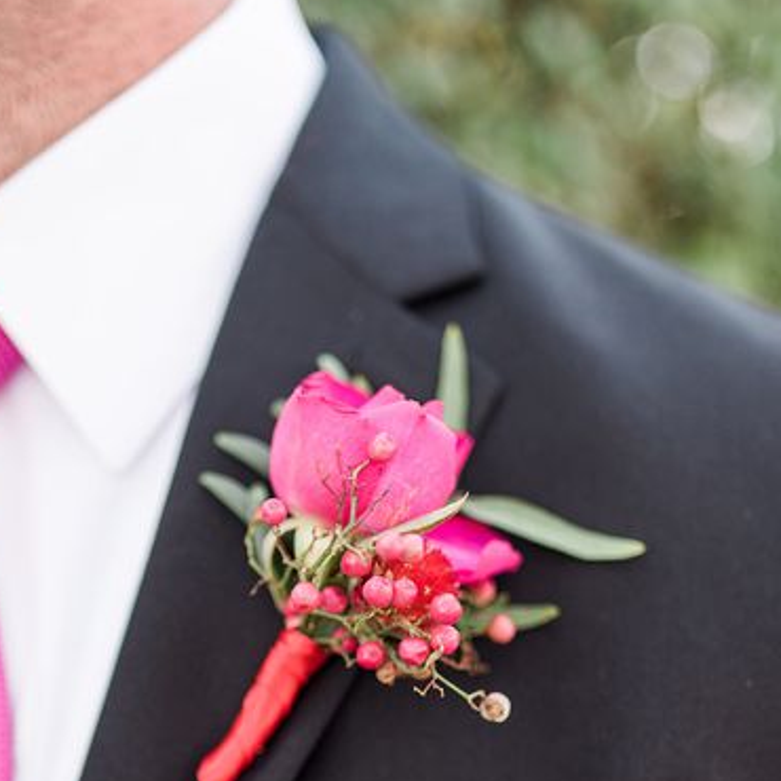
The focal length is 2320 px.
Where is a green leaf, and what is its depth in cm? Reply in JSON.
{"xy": [549, 530], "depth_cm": 51.9}
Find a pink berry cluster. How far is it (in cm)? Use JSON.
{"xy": [391, 602], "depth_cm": 46.1}
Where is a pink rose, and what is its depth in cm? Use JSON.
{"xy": [345, 446], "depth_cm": 46.4}
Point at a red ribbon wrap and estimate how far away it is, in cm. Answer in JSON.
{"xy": [260, 714], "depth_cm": 50.9}
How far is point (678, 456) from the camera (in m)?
0.550
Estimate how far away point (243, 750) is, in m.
0.508
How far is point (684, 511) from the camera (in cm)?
54.3
